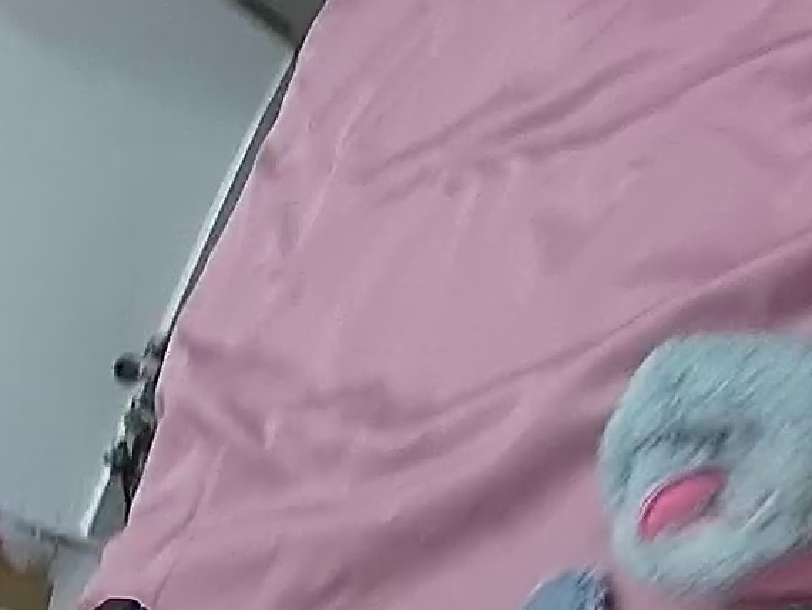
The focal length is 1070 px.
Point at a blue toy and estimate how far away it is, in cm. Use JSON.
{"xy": [765, 463], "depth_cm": 26.3}
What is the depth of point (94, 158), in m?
1.582
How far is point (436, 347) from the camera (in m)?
0.492
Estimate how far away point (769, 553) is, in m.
0.258
